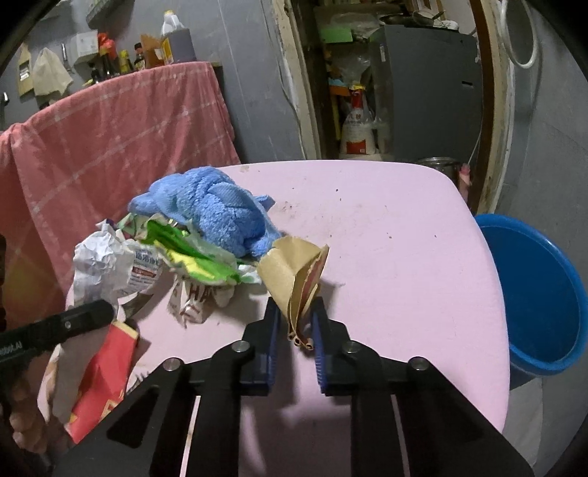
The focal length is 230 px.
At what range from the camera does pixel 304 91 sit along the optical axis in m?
0.580

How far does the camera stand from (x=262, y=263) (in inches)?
4.49

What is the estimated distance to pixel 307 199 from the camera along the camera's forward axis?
230 mm

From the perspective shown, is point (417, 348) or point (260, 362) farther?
point (417, 348)

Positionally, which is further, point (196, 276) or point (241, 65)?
point (241, 65)

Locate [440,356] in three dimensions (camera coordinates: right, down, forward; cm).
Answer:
(7.8, 5.9, 8.8)

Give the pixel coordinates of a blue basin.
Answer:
[544, 294]

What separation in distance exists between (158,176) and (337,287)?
42.5cm

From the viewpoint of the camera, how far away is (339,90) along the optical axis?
1.221 metres

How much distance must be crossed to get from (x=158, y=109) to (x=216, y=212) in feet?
1.367

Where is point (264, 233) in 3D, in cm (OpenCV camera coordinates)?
(-1.8, -0.7, 15.0)

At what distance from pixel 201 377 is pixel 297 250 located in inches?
2.89

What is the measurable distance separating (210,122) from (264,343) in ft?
2.012

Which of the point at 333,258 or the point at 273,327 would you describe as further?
the point at 333,258

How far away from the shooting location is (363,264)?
15.0 centimetres

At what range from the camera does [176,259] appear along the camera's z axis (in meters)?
0.112

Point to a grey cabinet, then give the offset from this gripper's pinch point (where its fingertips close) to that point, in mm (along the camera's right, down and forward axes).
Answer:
(423, 92), offset (590, -721, 584)

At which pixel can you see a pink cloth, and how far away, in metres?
(110,147), 0.271 metres

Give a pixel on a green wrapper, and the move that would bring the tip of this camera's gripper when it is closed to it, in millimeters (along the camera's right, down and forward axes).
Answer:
(187, 253), offset (-59, -31, -12)

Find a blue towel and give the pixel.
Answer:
(217,209)

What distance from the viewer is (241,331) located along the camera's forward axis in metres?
0.126

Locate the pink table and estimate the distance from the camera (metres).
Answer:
[386, 257], 0.150 metres

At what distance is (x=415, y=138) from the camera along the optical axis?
0.880 metres
